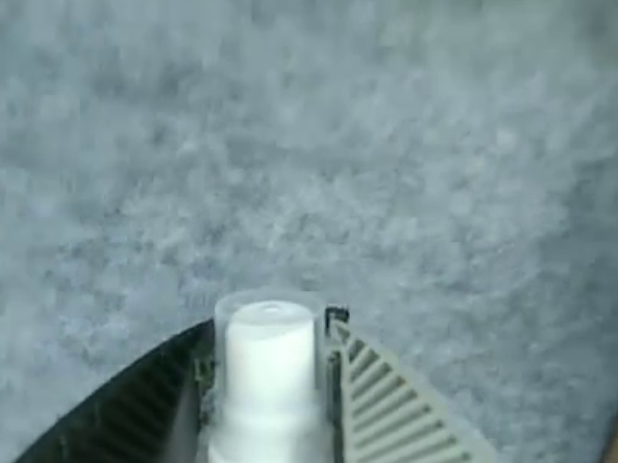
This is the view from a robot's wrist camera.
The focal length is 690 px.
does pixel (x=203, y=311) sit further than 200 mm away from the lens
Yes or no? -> No
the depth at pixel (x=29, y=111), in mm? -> 123 mm
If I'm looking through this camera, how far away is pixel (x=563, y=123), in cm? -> 13.1 cm
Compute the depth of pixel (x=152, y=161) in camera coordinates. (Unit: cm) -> 12.6 cm
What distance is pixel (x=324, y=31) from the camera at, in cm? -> 12.4 cm
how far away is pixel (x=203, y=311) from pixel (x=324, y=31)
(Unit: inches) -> 2.2 in
